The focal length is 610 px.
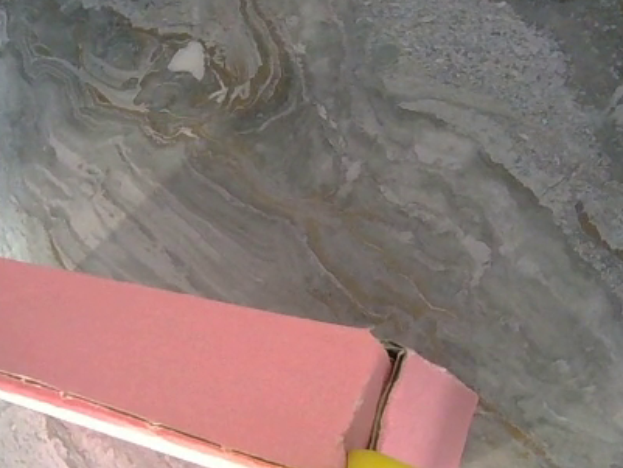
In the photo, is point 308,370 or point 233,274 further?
point 233,274

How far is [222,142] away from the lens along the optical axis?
0.278 m

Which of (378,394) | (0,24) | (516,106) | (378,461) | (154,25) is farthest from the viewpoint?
(0,24)

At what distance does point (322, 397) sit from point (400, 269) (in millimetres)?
138

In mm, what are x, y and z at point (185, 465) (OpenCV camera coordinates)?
(-51, 95, 246)

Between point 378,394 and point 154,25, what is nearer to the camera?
point 378,394

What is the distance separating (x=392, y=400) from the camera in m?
0.109

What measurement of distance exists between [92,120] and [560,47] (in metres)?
0.220

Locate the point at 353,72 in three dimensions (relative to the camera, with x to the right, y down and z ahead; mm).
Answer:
(18, -69, 262)

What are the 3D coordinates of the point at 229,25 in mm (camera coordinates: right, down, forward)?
(-39, -98, 293)

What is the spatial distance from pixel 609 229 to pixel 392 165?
8.5 cm

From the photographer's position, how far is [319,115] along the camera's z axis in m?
0.263

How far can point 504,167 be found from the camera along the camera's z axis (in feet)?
0.750

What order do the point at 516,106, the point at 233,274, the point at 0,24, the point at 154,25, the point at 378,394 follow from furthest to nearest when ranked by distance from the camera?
1. the point at 0,24
2. the point at 154,25
3. the point at 233,274
4. the point at 516,106
5. the point at 378,394

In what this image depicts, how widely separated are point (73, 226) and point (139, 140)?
0.052 metres

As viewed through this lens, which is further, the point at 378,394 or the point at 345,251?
the point at 345,251

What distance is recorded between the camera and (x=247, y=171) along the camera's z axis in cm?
26.9

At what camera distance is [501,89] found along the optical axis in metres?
0.236

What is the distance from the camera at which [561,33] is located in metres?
0.233

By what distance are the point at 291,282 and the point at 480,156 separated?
0.090m

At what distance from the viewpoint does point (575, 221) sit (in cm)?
21.4

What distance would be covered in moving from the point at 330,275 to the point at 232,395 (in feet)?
0.464

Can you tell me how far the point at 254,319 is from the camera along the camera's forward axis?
4.48 inches
